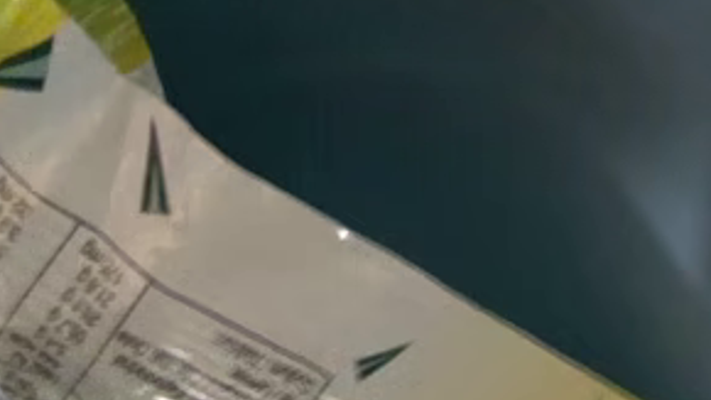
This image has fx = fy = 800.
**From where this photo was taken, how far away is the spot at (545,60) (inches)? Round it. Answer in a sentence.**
The estimated depth of the spot at (545,60) from the camera is 4in.

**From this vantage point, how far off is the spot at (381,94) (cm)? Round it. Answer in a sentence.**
The distance from the camera to the spot at (381,94) is 9cm.

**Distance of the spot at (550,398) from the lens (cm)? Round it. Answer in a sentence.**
Measured from the camera, the spot at (550,398) is 8cm away.

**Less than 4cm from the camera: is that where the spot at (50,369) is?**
no

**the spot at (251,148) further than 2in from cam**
yes

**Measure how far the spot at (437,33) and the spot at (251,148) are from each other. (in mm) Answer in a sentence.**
The vector from the spot at (437,33) to the spot at (251,148) has a length of 25mm.

